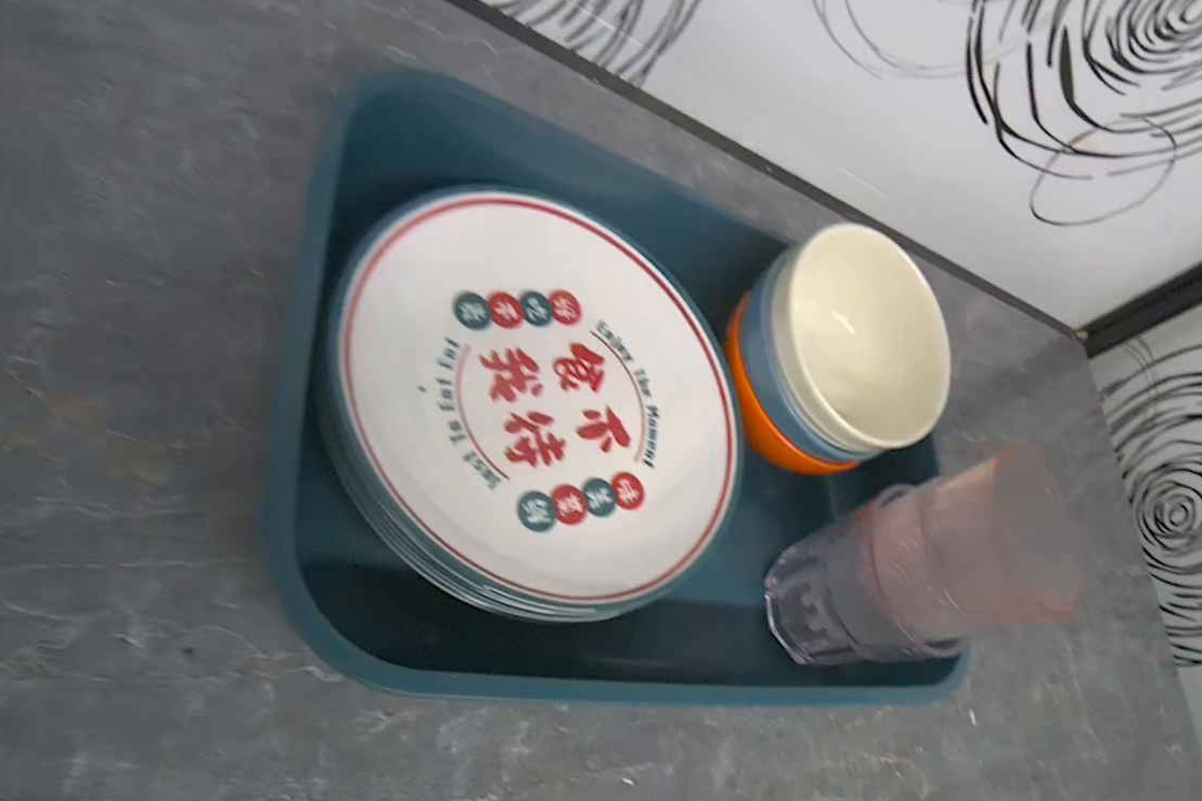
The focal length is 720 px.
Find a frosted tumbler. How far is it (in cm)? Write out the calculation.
Pixel: (953, 559)
Opposite edges: (893, 487), (948, 655)
Apparent size = √((948 − 893)² + (655 − 487)²) = 177 px
Real size ≈ 8.2 cm
Depth = focal length × real size ÷ apparent size = 720 × 8.2 ÷ 177 = 33.4 cm
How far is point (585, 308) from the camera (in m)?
0.376
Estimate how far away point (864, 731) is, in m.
0.435
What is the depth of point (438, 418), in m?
0.310
